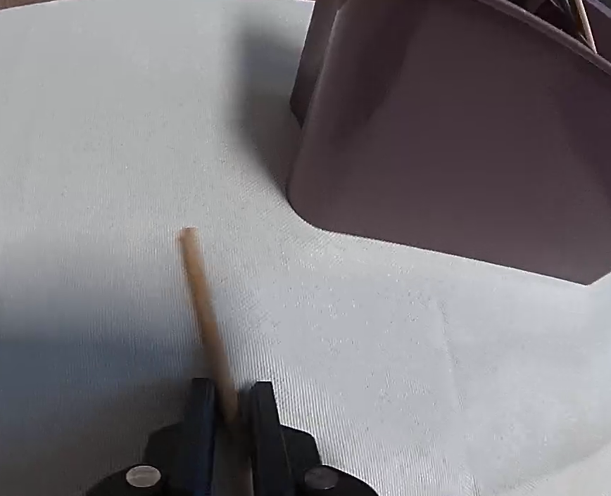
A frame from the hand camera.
How far from the camera would you say the wooden chopstick seen at (203,302) is? Tell me briefly. I'd estimate 135 mm.
If I'm looking through this camera, how far away is point (352,91)? Tell me briefly. The camera is 110 mm from point (352,91).
Where along the depth axis is point (288,286), counting from the camera? Tell me briefly. Depth: 147 mm.
I want the one farther from the camera, point (6,285) or point (87,99). Tell me briefly. Point (87,99), by depth.
Which is at a greater distance from the camera, point (448,46) or point (12,10)? Tell me briefly. Point (12,10) sits farther back.
Point (376,378): more than 100 mm from the lens or not? (yes/no) Yes
